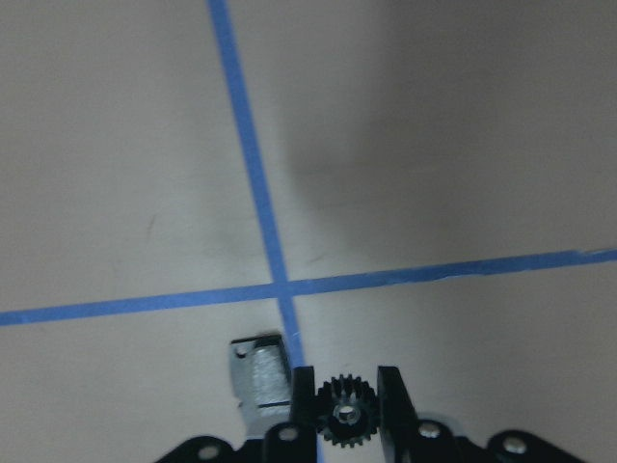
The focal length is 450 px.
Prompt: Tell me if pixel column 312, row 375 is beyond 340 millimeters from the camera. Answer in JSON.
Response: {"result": false}

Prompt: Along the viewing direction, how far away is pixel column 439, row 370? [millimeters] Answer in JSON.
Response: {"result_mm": 289}

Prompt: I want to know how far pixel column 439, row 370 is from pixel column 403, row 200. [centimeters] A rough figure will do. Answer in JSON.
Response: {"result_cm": 12}

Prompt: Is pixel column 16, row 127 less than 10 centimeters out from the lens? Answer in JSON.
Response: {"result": false}

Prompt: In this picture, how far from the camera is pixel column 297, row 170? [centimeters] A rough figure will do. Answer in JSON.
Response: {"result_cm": 25}

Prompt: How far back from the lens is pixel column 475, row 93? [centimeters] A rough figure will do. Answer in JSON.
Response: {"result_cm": 24}

